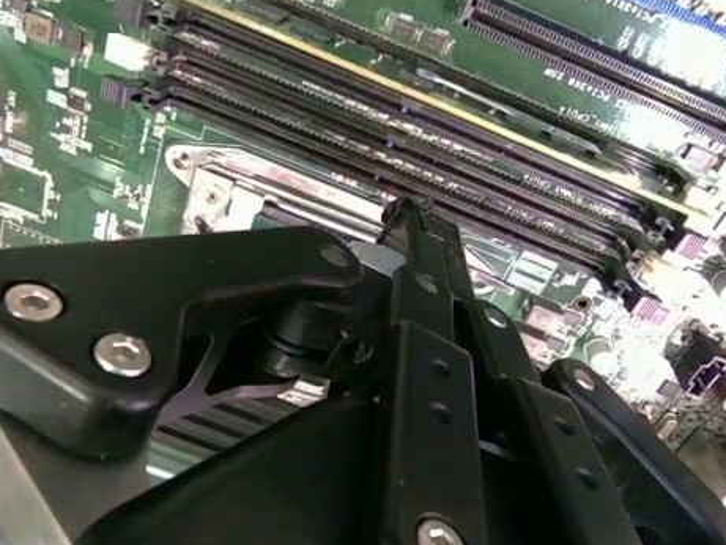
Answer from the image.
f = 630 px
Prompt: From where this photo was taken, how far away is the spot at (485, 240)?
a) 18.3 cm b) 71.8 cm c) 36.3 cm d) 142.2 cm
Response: a) 18.3 cm

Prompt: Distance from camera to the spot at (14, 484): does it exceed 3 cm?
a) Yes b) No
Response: a) Yes

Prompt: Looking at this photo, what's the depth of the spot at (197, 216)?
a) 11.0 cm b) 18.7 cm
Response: b) 18.7 cm

